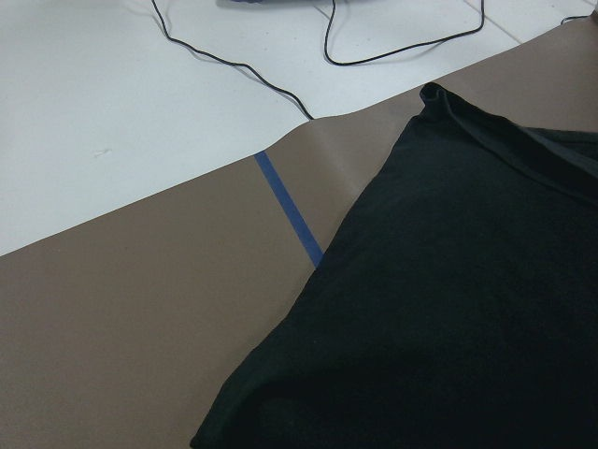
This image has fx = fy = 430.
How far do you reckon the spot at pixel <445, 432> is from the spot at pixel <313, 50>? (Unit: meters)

0.536

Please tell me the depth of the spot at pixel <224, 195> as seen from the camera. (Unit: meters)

0.355

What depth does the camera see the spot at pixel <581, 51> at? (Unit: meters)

0.408

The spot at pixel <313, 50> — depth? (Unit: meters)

0.619

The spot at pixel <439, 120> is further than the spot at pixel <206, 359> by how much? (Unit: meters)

0.076

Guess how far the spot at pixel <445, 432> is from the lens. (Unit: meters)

0.226

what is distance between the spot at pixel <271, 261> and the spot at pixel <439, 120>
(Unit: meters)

0.183

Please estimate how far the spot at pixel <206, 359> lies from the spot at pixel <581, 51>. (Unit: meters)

0.431

